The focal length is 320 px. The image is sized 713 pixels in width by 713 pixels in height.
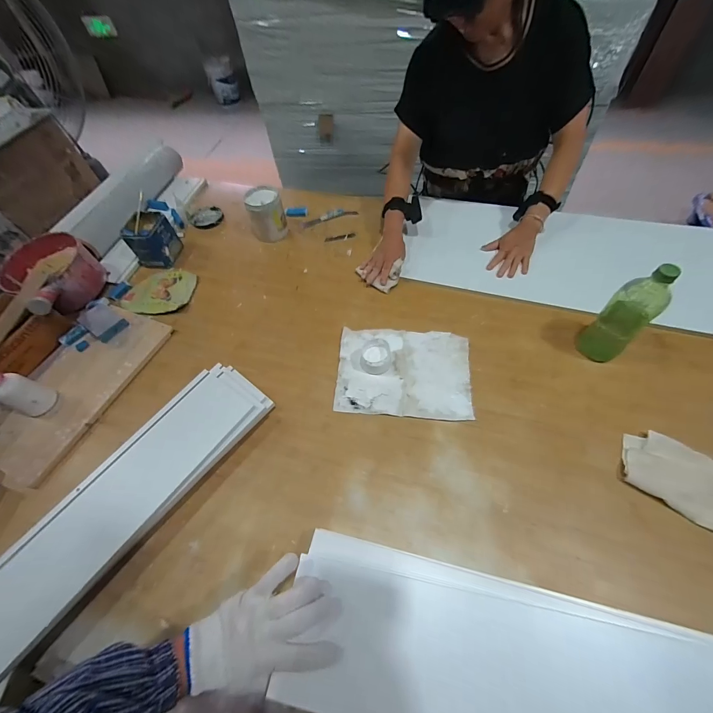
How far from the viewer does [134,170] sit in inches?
42.17

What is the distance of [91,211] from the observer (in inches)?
38.80

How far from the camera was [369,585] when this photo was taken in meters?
0.430

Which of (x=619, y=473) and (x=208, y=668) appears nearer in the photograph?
(x=208, y=668)

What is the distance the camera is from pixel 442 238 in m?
0.914

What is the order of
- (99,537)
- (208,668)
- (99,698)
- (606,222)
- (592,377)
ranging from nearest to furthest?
(99,698)
(208,668)
(99,537)
(592,377)
(606,222)

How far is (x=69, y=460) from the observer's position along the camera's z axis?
25.74 inches

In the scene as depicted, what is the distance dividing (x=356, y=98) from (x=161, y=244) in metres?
1.034

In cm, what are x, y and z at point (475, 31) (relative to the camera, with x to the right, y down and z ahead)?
(25.6, -70.0, 69.9)

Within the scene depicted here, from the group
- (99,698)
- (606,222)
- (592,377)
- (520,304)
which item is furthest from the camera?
(606,222)

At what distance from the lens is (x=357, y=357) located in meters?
0.714

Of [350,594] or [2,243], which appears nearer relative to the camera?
[350,594]

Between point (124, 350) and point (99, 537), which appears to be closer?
point (99, 537)

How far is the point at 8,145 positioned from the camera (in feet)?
2.831

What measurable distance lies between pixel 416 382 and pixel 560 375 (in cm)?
28.6

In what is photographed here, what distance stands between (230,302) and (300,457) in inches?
18.52

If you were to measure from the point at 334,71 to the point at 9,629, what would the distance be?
177.1 centimetres

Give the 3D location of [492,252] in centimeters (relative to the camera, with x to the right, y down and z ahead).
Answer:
(36.0, -27.4, 85.6)

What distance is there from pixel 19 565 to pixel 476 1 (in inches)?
46.71

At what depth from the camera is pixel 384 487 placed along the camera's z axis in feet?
1.845

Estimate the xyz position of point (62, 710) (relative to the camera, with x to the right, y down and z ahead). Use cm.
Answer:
(-25.2, 30.3, 27.7)

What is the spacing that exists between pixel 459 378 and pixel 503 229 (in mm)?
509

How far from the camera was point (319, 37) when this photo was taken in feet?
3.889
